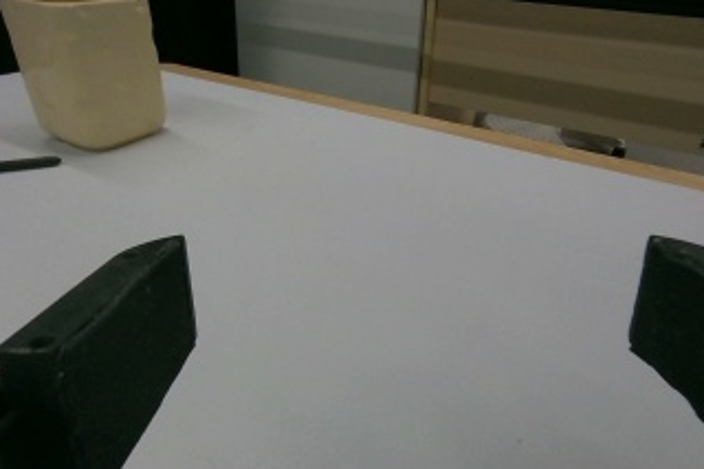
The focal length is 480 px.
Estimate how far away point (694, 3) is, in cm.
87.1
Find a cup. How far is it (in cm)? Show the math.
Position in the image: (86, 64)
Endpoints: (23, 77), (157, 53)
Size in the image = √((157 - 23)² + (77 - 53)²) = 136 px
Real size ≈ 10.1 cm
Depth = focal length × real size / size in the image = 480 × 10.1 / 136 = 35.6 cm
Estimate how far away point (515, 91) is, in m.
1.440
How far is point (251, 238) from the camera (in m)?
0.280
